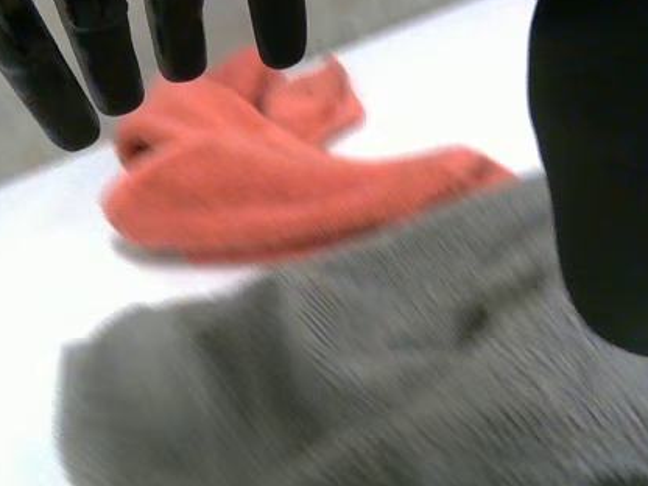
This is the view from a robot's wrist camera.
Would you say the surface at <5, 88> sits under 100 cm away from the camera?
yes

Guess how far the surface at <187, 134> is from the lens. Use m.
0.427 m

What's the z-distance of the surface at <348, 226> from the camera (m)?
0.350 m

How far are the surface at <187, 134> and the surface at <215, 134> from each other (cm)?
2.3 cm

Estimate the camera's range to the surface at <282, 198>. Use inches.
14.5 in

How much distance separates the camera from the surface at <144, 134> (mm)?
446 mm

